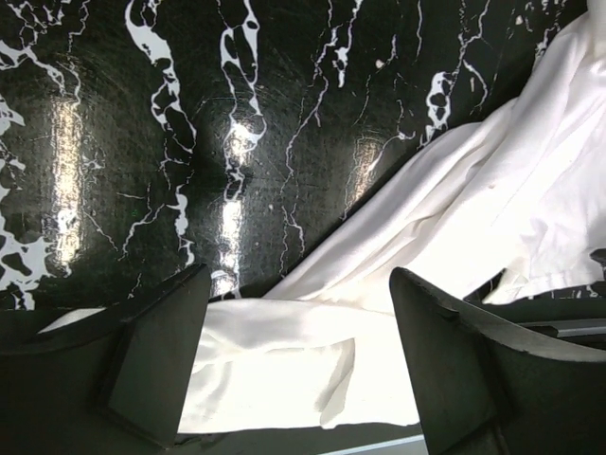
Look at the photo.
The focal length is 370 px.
- How far apart are the jaw tips and the cloth at pixel (506, 193), in centimeters?
- 21.7 cm.
